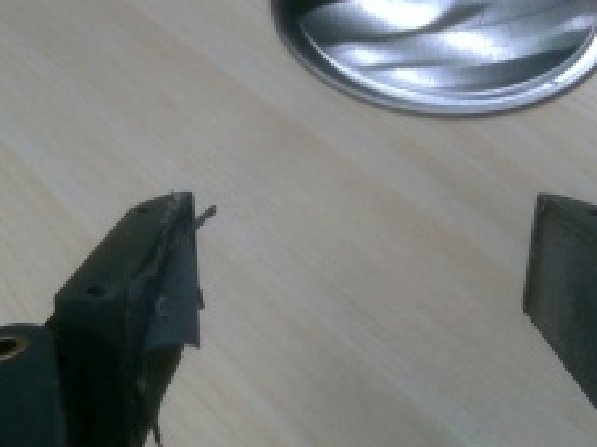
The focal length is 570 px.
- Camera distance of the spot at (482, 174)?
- 8 in.
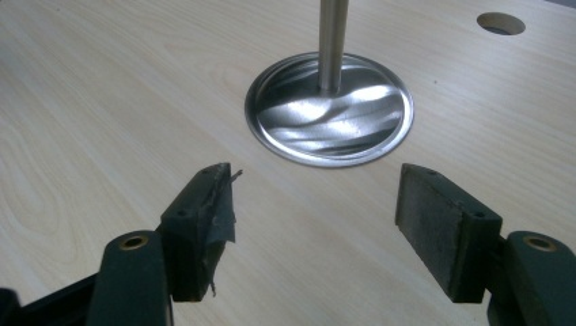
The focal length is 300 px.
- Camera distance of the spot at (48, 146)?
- 10 in.
